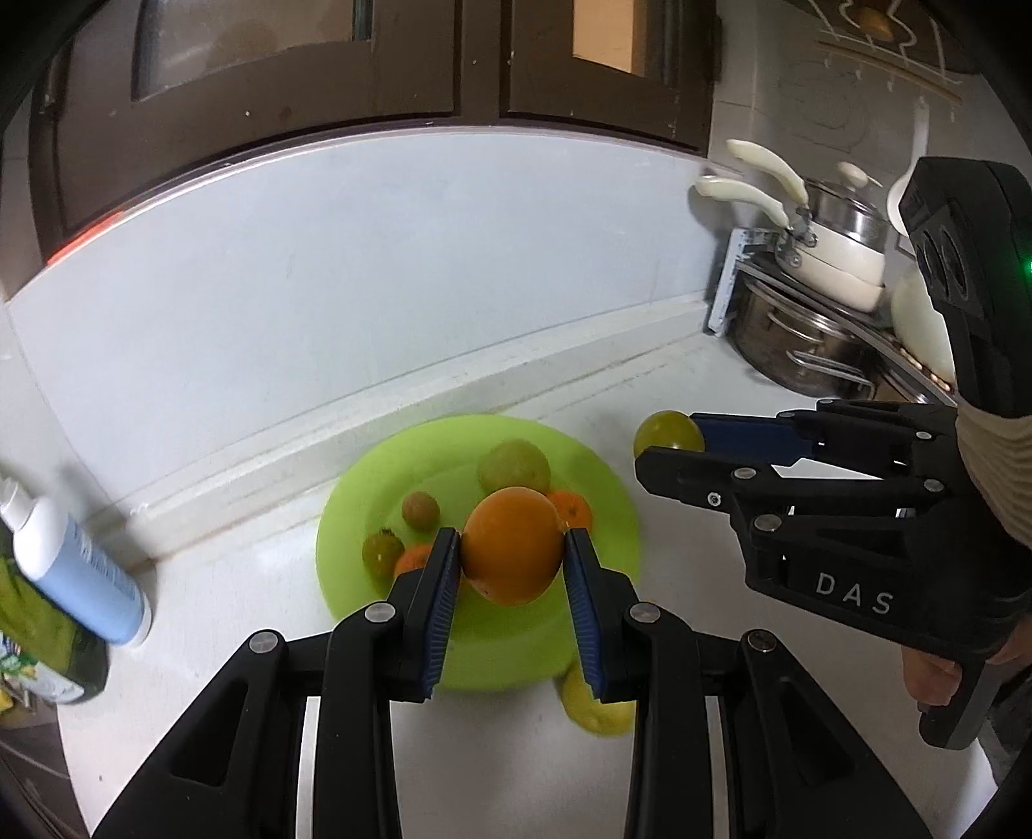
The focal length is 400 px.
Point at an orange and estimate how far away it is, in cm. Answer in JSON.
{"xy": [510, 548], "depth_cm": 10.5}
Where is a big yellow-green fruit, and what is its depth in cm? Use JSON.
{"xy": [668, 429], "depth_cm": 14.7}
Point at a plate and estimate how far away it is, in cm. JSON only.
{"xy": [500, 648], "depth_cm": 20.1}
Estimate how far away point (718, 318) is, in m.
0.479
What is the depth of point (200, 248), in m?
0.158
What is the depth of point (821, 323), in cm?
34.4
